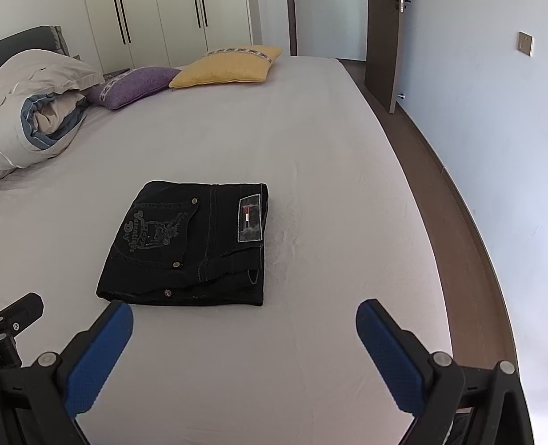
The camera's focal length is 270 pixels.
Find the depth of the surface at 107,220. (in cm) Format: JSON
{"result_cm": 49.8}

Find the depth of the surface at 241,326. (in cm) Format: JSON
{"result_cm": 34.9}

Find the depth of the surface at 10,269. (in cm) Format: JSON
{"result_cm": 39.2}

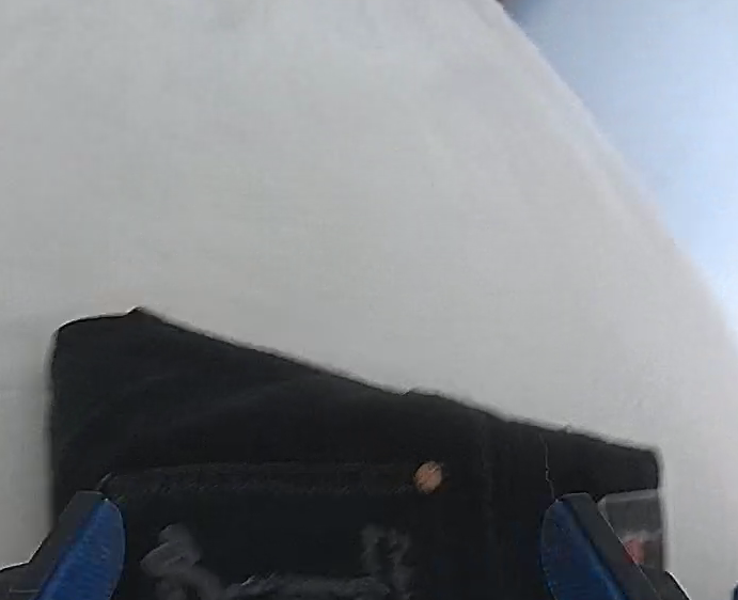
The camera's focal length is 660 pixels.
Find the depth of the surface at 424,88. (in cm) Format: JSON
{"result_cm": 47.7}

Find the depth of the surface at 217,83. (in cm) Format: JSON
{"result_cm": 34.7}

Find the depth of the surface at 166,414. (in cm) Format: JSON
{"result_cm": 17.4}

